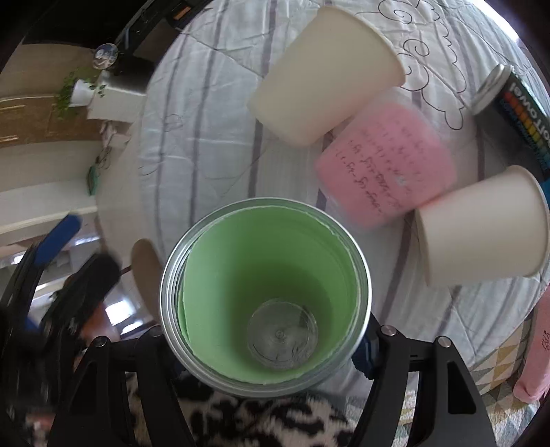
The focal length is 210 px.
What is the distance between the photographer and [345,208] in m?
0.097

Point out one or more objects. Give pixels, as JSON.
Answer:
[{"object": "green cup", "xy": [266, 299]}]

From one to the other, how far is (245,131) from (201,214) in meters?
0.085

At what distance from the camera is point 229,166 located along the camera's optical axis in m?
0.167

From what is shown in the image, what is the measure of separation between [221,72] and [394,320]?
0.260 meters

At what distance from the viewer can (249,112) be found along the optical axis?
0.150 m

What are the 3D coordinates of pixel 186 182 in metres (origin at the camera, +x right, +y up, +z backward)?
(-0.083, 0.052, -0.191)

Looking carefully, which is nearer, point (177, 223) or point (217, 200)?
point (217, 200)

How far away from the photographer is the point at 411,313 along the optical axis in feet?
0.412

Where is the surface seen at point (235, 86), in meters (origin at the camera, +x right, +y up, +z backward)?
(-0.031, 0.130, -0.150)

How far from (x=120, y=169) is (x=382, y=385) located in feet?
6.863

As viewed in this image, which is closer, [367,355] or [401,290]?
[367,355]

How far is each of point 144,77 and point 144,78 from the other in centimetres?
1.5

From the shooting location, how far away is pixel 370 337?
0.070 metres

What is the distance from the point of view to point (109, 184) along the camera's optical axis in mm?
1630

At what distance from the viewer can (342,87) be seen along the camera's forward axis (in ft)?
0.254

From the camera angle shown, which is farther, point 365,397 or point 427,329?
point 365,397

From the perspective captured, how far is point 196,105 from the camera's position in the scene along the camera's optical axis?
0.557ft
